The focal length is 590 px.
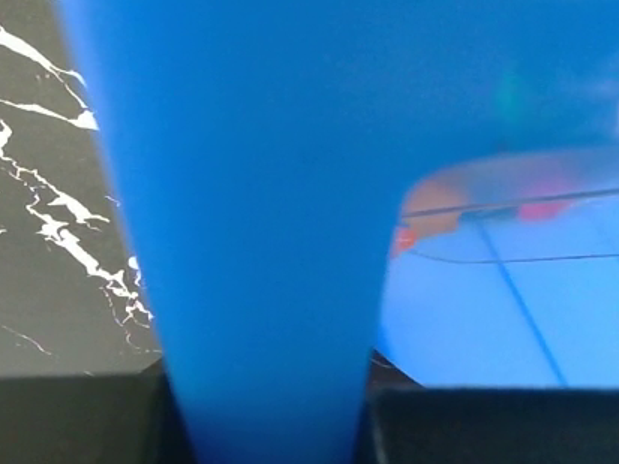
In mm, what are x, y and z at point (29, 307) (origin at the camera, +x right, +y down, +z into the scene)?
(-128, 34, 264)

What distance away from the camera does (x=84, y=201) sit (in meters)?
0.22

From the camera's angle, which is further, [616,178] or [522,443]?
[616,178]

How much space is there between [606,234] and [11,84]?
0.653 ft

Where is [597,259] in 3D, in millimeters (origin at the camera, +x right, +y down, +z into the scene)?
(92, 9, 189)

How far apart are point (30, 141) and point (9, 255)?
0.208ft

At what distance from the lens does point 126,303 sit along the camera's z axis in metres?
0.27

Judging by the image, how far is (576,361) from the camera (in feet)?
0.54

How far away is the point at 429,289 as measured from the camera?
17.9 cm

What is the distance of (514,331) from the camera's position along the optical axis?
0.17 metres

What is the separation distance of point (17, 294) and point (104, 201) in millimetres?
73

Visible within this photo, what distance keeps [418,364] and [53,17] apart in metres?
0.14

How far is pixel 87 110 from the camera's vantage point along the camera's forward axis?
19.1 centimetres

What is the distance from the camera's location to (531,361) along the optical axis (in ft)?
0.54

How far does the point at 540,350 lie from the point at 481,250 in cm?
3.6

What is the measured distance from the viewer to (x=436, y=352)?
0.17 m

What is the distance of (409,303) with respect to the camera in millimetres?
176

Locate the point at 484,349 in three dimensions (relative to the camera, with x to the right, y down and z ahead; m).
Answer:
(0.050, 0.033, 0.167)

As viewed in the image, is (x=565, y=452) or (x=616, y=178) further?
(x=616, y=178)

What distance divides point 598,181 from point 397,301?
84mm
